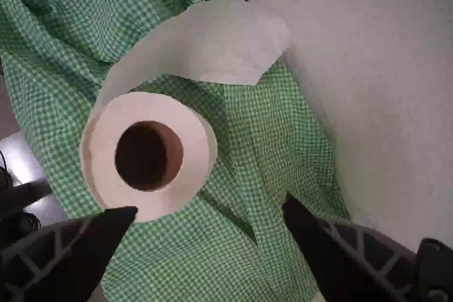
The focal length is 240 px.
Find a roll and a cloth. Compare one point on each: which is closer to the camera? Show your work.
Roll: pixel (149, 106), depth ≈ 15.8 cm
Cloth: pixel (204, 281), depth ≈ 28.7 cm
Depths: 15.8 < 28.7
Closer to the camera: roll
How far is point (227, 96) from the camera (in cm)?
27.1
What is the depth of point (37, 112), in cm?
21.3
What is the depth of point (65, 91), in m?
0.21
